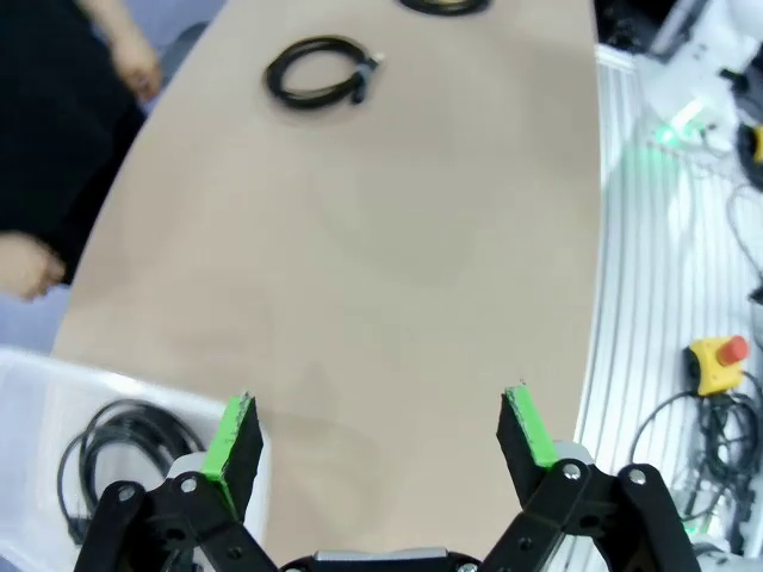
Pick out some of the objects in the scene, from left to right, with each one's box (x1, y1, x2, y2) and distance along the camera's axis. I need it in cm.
1. coiled black cable: [57, 399, 204, 546], 33.5 cm
2. coiled black cable: [265, 36, 382, 110], 49.2 cm
3. coiled black cable: [628, 372, 763, 535], 47.2 cm

